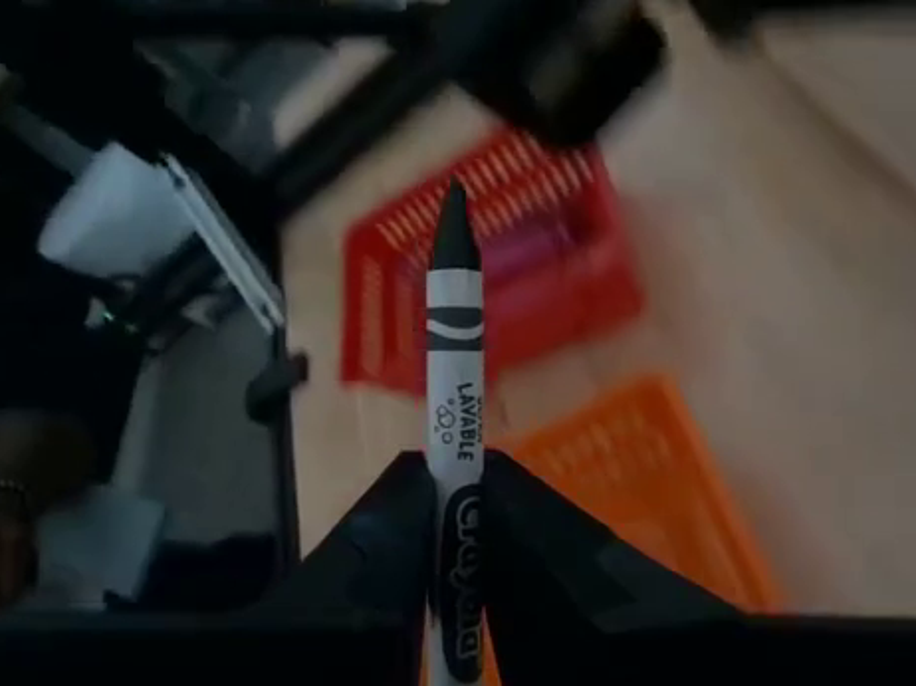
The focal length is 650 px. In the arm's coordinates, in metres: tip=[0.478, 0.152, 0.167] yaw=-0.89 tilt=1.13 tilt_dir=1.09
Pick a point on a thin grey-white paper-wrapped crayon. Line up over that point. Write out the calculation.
Thin grey-white paper-wrapped crayon: at (451, 377)
Where the gripper would land: (755, 638)
Error right in the image ≈ 0.014 m (as if seen from straight overhead; perspective puts the point's pixel left of the landing spot)
Error up in the image ≈ 0.001 m
Image right, in the arm's axes = (cos(yaw), sin(yaw)) = (cos(-0.89), sin(-0.89)) = (0.629, -0.777)
Image up, in the arm's axes = (-sin(yaw), cos(yaw)) = (0.777, 0.629)
Move = error right × image right + error up × image up = 0.014 × (0.629, -0.777) + 0.001 × (0.777, 0.629) = (0.010, -0.010) m
New position = tip + move = (0.478, 0.152) + (0.010, -0.010) = (0.488, 0.142) m
Length of the move = √(0.010² + (-0.010)²) = 0.014 m
Lined up before moving (within 0.02 m)? 0.014 < 0.02, so yes
